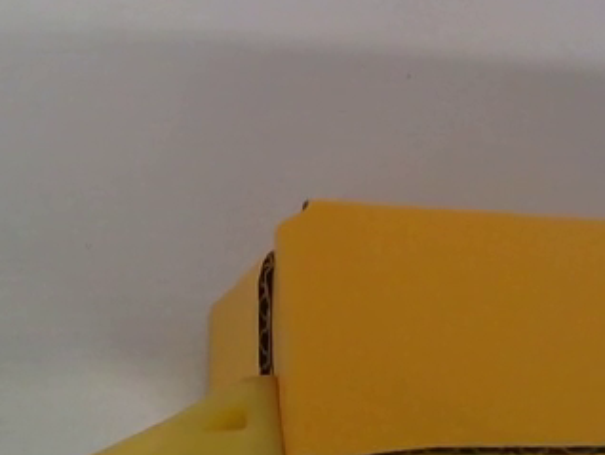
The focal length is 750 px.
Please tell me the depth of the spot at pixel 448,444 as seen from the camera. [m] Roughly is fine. The depth is 0.08 metres.
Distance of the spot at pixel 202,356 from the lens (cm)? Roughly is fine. About 19 centimetres from the camera.
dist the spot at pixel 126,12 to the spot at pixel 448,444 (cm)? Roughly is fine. It comes to 16 centimetres.
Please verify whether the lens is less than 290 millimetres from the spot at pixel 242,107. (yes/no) Yes.
